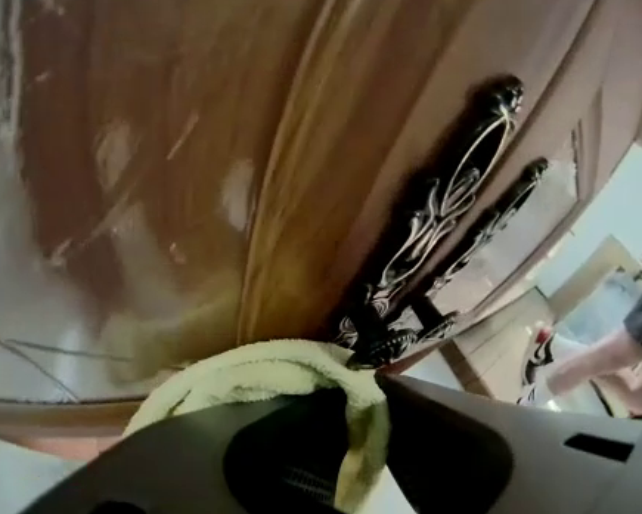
1. How far away from the viewer does the point at (483, 361) sit in cm? Format: JSON
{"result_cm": 64.9}
2. How far away from the viewer does the point at (508, 377) sit in cm? Format: JSON
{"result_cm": 62.6}
3. How far away from the viewer does the point at (521, 338) sit in cm? Format: JSON
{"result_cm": 85.5}
4. How far away from the viewer does the point at (490, 330) sit in cm? Format: JSON
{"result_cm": 80.2}
5. How far away from the viewer does the point at (455, 381) sit in cm? Format: JSON
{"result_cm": 65.2}
